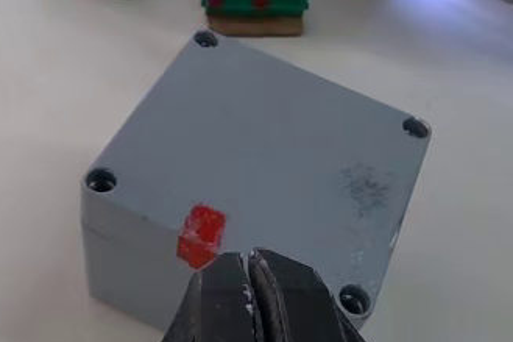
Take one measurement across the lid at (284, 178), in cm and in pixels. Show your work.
Physical size ≈ 7.3 cm
Endpoints: (124, 125), (402, 218)
Apparent size = √((402 − 124)² + (218 − 125)²) = 293 px
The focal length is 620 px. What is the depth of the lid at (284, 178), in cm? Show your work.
Distance = focal length × physical size / apparent size = 620 × 7.3 / 293 = 15.4 cm
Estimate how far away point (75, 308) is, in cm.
18.4
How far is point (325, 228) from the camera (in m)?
0.146
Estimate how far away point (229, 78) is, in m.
0.171
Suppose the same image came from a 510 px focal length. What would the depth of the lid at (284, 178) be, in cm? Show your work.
Distance = focal length × physical size / apparent size = 510 × 7.3 / 293 = 12.7 cm
